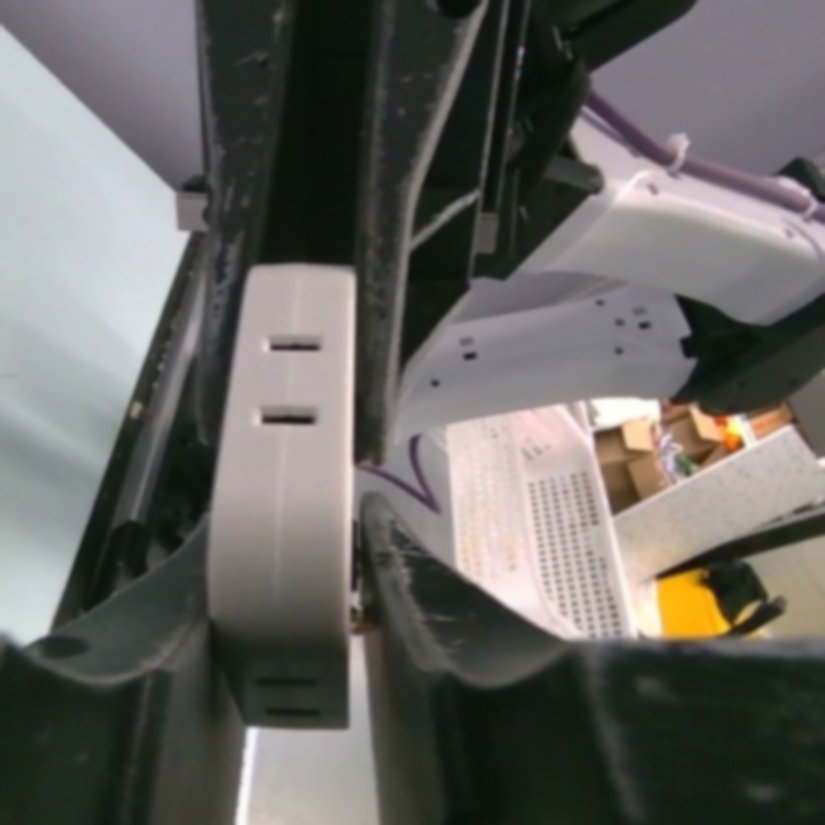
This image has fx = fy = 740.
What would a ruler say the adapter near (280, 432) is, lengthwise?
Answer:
0.066 metres
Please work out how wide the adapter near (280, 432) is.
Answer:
0.017 metres
